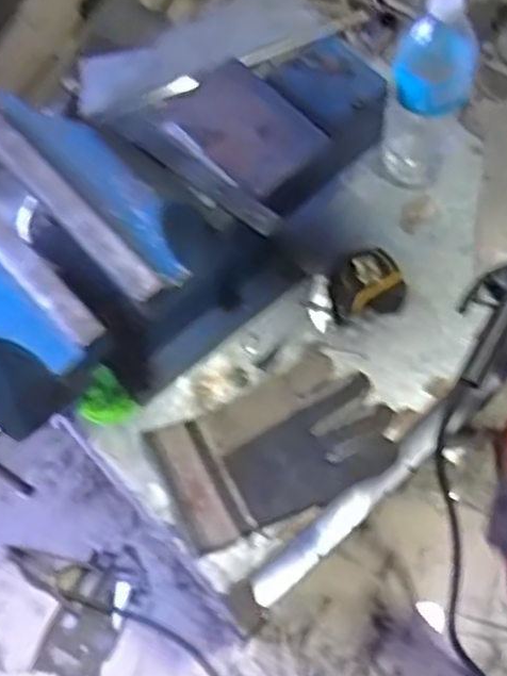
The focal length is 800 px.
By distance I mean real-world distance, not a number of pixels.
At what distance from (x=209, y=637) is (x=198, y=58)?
87.6 cm

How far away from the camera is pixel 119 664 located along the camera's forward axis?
1.263 m

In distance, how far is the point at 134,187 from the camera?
0.687 m

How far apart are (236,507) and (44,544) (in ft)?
2.145

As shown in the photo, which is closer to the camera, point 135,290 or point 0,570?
point 135,290

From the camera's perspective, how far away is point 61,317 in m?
0.631

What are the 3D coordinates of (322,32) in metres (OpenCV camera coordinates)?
(0.094, -0.412, 1.094)

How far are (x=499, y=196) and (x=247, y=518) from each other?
496 mm

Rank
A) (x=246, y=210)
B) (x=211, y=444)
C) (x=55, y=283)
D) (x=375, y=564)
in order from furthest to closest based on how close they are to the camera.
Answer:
(x=375, y=564), (x=211, y=444), (x=246, y=210), (x=55, y=283)

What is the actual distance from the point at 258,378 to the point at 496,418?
67.3 centimetres

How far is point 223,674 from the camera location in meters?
1.248

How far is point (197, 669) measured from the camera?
4.114ft

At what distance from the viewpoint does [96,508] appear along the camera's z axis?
135.6 centimetres

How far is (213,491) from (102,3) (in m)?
1.440

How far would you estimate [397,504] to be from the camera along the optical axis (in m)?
1.333

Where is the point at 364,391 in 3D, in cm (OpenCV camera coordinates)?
(12.1, 5.8, 86.0)

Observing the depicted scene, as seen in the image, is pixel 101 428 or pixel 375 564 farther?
pixel 375 564

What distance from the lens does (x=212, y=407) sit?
86.7cm

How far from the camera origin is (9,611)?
130.3 centimetres

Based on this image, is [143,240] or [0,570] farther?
[0,570]

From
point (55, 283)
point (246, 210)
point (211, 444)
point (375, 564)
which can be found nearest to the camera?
point (55, 283)

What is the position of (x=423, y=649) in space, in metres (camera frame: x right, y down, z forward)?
(0.270, 0.496, 1.244)

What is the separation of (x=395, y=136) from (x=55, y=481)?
814mm
